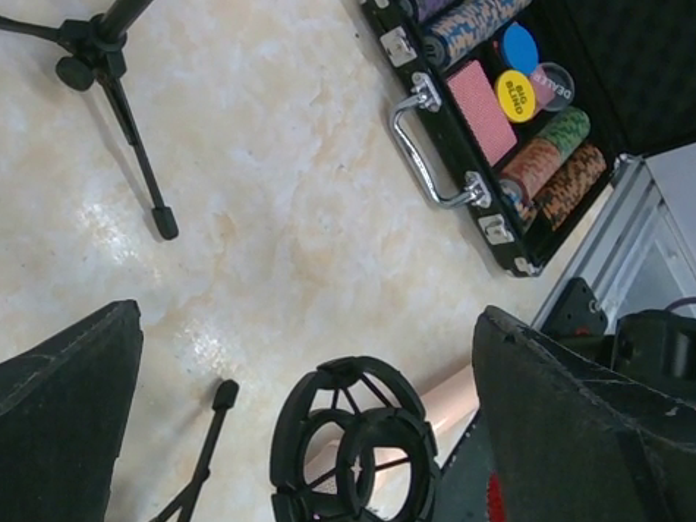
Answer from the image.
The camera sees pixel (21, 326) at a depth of 34.7 cm.
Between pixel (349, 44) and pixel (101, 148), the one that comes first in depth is pixel (101, 148).
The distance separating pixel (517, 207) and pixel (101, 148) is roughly 35.7 cm.
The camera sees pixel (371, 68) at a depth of 53.5 cm.
